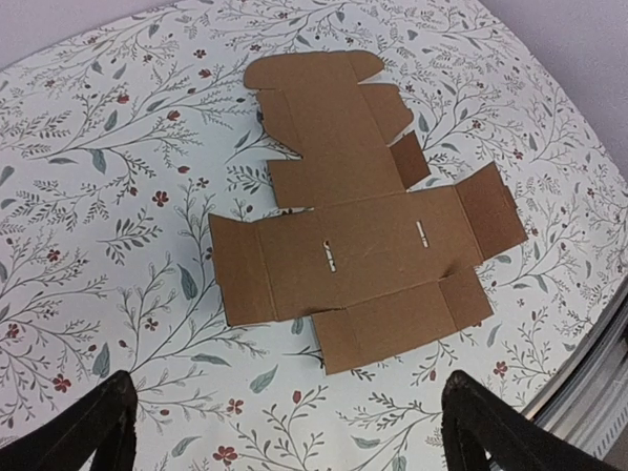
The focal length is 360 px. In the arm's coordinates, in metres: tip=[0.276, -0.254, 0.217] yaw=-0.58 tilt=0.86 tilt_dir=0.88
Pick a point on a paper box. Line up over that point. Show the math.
Paper box: at (360, 213)
Spot straight below the gripper: (258, 374)
Gap right in the picture ~ 0.099 m
Gap up in the picture ~ 0.158 m
Picture right, in the arm's axes = (cos(yaw), sin(yaw)) = (cos(-0.58), sin(-0.58)) = (0.836, -0.548)
Picture up, in the arm's axes = (-sin(yaw), cos(yaw)) = (0.548, 0.836)
Move = gap right * picture right + gap up * picture up = 0.099 * (0.836, -0.548) + 0.158 * (0.548, 0.836) = (0.169, 0.078) m
New position = tip + move = (0.276, -0.254) + (0.169, 0.078) = (0.445, -0.176) m
Length of the move = sqrt(0.169**2 + 0.078**2) = 0.186 m
Lined up already (within 0.02 m)? 0.186 >= 0.02, so no
